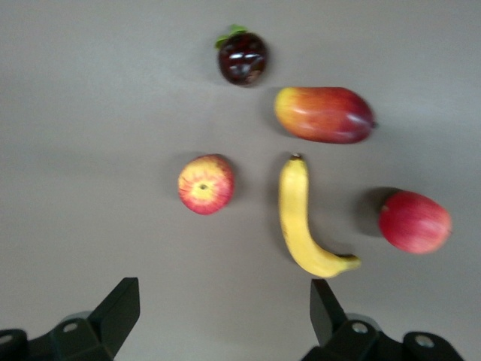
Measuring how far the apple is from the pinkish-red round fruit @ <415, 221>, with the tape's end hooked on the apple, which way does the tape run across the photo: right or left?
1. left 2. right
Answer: 2
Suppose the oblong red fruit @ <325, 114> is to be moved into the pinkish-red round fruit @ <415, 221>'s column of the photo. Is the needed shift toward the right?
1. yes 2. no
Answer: 1
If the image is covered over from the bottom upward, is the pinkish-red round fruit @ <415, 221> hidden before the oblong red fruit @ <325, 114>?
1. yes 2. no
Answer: 1
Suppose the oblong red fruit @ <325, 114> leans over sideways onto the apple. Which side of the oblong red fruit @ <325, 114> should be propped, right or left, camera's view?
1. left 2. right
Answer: 1
